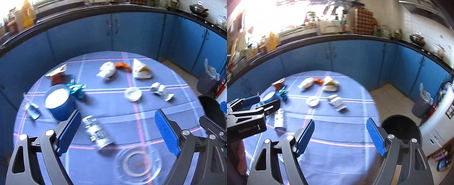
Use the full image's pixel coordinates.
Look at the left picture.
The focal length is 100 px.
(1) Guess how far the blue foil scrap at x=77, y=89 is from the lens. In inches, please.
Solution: 10in.
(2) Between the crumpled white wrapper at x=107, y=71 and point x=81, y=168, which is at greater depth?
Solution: The crumpled white wrapper at x=107, y=71.
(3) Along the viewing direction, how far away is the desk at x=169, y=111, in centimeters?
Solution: 24cm.
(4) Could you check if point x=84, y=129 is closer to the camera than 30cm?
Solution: Yes.
